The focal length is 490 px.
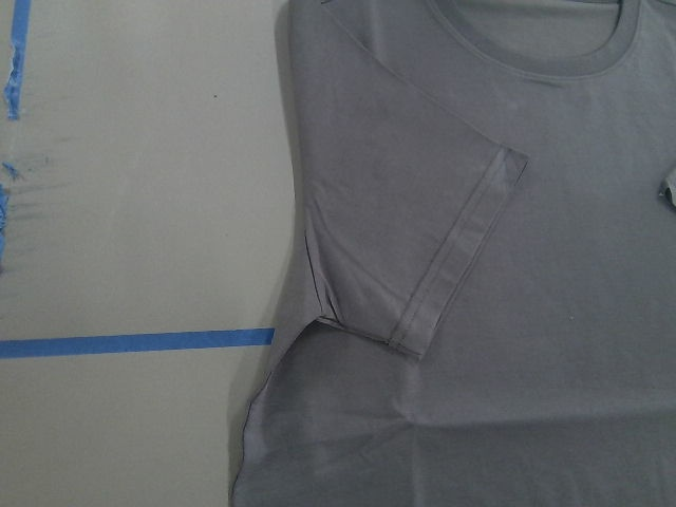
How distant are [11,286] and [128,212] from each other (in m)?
0.078

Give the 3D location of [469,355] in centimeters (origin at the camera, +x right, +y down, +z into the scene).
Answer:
(8.5, 6.4, 31.9)

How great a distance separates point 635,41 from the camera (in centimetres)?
41.5

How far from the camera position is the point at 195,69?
34.2 centimetres

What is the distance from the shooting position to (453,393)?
310 millimetres

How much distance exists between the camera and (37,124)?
0.314 metres

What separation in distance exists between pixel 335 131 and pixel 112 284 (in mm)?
178

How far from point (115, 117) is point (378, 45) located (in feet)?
0.643

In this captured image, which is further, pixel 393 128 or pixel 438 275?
pixel 393 128

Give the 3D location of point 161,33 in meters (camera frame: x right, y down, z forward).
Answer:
(-0.125, -0.157, 0.345)

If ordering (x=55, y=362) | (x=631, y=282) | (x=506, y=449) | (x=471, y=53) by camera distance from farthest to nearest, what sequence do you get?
(x=471, y=53) > (x=631, y=282) > (x=506, y=449) > (x=55, y=362)

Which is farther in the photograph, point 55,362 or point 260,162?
point 260,162

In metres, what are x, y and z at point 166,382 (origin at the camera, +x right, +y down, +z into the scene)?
(-0.100, 0.074, 0.286)

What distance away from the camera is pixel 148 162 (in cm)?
31.9

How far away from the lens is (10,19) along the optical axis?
329mm

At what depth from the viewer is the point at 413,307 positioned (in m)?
0.321

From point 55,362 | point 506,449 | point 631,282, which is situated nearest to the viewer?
point 55,362

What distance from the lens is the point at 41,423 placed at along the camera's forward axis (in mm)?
270

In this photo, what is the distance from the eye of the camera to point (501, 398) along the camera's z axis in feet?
1.032

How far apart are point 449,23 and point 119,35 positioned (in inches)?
9.68

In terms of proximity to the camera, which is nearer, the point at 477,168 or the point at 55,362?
the point at 55,362

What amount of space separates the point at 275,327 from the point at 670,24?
429 millimetres

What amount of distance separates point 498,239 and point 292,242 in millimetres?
144
